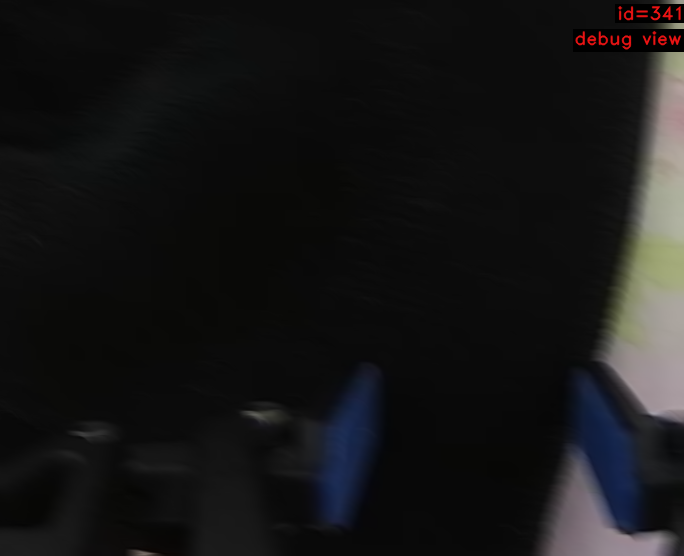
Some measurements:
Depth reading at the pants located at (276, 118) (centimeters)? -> ~16.4cm
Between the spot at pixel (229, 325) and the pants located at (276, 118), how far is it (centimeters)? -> ~4.6cm
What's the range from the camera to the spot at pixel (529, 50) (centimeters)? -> ~15.2cm
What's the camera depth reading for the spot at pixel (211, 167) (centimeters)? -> ~16.9cm
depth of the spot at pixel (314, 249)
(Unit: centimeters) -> ~16.4cm
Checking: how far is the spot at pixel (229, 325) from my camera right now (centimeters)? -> ~17.0cm
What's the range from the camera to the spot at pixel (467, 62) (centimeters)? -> ~15.4cm
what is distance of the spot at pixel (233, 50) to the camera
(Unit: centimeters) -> ~17.1cm
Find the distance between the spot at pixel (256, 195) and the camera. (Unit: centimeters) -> ~16.7cm
